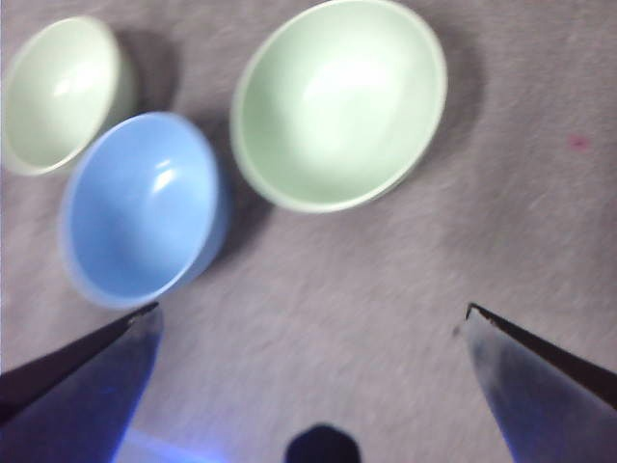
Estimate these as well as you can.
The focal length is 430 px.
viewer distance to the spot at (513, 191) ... 27.1 cm
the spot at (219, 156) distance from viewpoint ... 36.0 cm
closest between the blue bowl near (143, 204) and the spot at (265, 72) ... the spot at (265, 72)
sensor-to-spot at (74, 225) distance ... 33.6 cm
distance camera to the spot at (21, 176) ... 44.4 cm
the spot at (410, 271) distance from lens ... 28.6 cm
